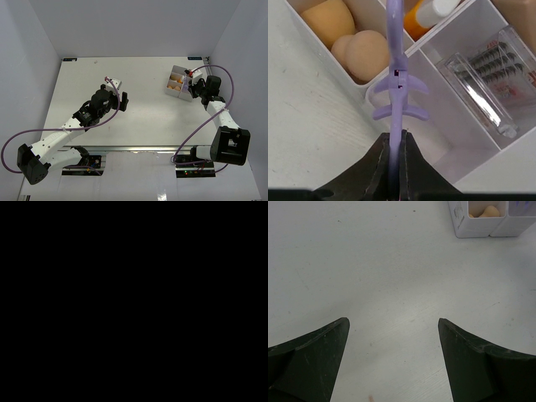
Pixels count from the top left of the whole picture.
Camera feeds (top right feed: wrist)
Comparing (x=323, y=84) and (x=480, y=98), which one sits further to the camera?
(x=323, y=84)

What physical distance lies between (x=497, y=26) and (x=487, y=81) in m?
0.06

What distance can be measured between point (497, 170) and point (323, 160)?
0.17 meters

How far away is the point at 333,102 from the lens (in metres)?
0.28

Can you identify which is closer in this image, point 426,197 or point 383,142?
point 426,197

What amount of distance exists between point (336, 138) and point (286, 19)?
0.405ft

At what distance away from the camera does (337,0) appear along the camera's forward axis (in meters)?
0.24

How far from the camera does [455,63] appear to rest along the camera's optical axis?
0.21m

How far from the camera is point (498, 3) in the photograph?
189 millimetres

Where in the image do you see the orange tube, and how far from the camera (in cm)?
(427, 4), 19.1 cm

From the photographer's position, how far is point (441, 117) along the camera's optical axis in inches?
9.90

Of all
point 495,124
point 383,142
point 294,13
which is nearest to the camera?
point 383,142

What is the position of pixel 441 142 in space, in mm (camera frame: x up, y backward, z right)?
(-41, -286, 39)

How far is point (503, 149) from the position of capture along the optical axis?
0.20 m

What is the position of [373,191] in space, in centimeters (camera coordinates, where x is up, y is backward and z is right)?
(-2.4, -7.7, -0.7)

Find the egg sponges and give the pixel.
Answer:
(330, 16)

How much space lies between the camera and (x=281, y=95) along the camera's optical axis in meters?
0.27

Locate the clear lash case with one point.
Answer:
(502,76)

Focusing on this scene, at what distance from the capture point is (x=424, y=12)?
0.637 feet

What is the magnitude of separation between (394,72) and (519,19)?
0.300 ft
